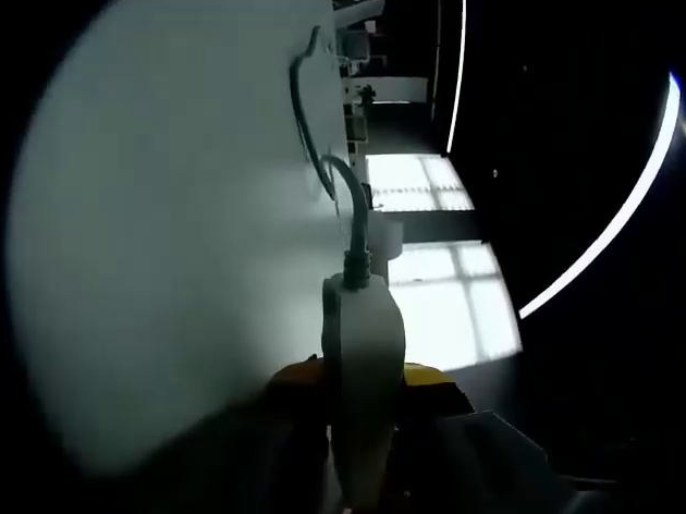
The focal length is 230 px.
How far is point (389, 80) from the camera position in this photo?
13.244ft

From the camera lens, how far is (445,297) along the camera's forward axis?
2611 millimetres

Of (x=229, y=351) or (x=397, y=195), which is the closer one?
(x=229, y=351)

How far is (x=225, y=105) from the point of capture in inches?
2.79

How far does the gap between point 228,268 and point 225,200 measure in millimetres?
27

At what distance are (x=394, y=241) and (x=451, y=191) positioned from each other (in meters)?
3.02

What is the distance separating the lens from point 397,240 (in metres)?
1.32

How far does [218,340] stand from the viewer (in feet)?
0.23

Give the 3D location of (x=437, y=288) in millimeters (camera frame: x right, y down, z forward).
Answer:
(1178, 392, 2696)

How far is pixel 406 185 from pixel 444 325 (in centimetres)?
245.2

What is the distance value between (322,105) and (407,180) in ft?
12.76

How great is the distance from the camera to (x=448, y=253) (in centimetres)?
294.7

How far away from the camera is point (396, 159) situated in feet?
13.84

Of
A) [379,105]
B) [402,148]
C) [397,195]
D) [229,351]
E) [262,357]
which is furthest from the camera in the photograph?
[379,105]

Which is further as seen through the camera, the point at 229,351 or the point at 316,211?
the point at 316,211

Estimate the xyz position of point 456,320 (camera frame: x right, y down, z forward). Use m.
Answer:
(1.353, 0.770, 2.435)

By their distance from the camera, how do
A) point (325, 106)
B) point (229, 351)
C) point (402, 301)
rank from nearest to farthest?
1. point (229, 351)
2. point (325, 106)
3. point (402, 301)

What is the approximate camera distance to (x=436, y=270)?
9.270 feet

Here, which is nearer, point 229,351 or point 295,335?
point 229,351

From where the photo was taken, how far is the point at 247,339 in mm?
90

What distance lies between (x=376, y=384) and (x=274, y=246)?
94 millimetres

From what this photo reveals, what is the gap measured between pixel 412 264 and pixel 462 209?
1449 mm

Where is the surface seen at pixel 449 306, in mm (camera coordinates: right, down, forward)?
(1289, 609, 2545)
